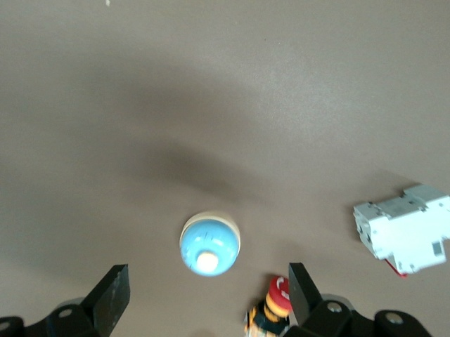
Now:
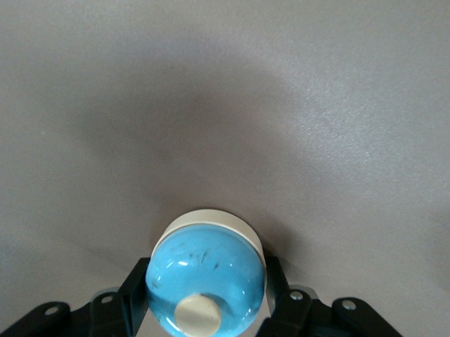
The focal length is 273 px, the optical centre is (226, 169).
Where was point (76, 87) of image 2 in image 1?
[130, 161]
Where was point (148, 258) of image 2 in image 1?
[178, 240]
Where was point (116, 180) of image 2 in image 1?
[156, 204]
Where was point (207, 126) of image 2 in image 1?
[198, 171]
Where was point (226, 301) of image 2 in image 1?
[219, 253]
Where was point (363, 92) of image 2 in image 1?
[271, 145]
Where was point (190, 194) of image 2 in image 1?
[195, 205]
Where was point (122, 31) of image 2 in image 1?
[150, 132]
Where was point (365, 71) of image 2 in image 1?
[270, 136]
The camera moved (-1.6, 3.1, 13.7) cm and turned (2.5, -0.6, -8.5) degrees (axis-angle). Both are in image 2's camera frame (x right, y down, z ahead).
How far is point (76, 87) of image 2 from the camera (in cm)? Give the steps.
In image 1: (130, 161)
Lens distortion: small
Corrected for the turn = (130, 161) rotated by (-2.5, 0.6, 8.5) degrees = (135, 159)
Parallax in y = 159 - 87 = 72 px
Pixels from centre = 159 - 169 = -10 px
Depth = (focal length * move down - pixels from centre * move ahead) / parallax = (273 * 3.1 - (-10) * 13.7) / 72 = (846.3 - (-137)) / 72 = 983.3 / 72 = 13.7 cm
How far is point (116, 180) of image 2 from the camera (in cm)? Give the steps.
In image 1: (156, 204)
Lens distortion: small
Corrected for the turn = (156, 204) rotated by (-2.5, 0.6, 8.5) degrees = (153, 205)
Parallax in x = 153 - 116 = 37 px
Pixels from centre = 153 - 226 = -73 px
Depth = (focal length * move right - pixels from centre * move ahead) / parallax = (273 * (-1.6) - (-73) * 13.7) / 37 = (-436.8 - (-1000.1)) / 37 = 563.3 / 37 = 15.2 cm
